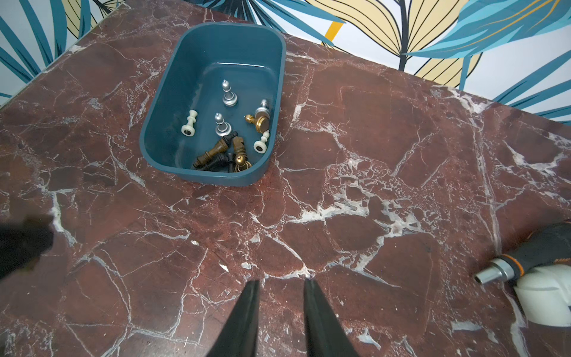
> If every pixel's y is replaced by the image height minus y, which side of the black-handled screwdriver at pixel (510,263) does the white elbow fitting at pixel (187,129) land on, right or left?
left
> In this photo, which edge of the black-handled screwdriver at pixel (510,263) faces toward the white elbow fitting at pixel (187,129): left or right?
left
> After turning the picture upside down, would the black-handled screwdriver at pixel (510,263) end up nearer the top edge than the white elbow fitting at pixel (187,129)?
yes
